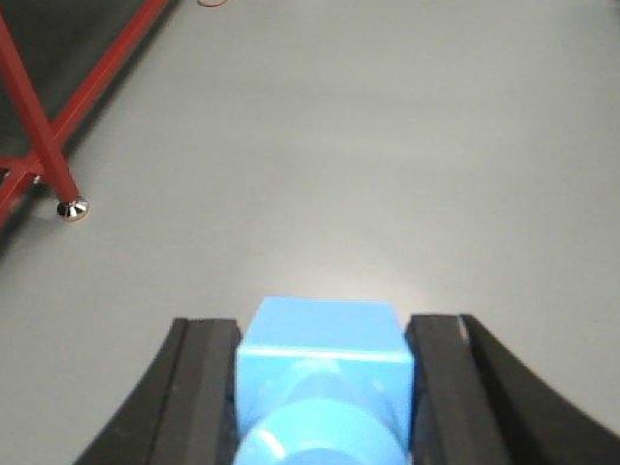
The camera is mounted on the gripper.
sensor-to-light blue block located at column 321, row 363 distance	0.4 feet.
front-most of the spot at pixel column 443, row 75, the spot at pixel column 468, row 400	The spot at pixel column 468, row 400.
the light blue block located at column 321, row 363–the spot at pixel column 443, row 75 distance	6.8 feet.
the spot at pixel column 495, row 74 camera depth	6.7 feet.
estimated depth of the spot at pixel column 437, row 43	7.1 feet.
